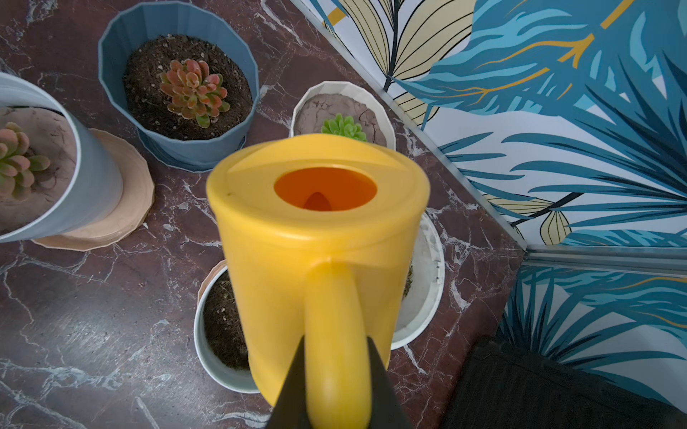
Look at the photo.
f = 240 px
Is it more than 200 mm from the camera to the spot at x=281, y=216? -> no
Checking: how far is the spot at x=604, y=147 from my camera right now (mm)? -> 358 mm
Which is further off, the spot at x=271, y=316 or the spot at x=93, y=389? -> the spot at x=93, y=389
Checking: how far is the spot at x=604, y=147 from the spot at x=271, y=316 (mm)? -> 515 mm
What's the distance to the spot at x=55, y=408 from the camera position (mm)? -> 270 mm
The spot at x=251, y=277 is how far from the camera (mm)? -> 85 mm
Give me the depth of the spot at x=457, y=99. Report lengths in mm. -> 428 mm
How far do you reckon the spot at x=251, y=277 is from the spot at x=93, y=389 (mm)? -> 367 mm
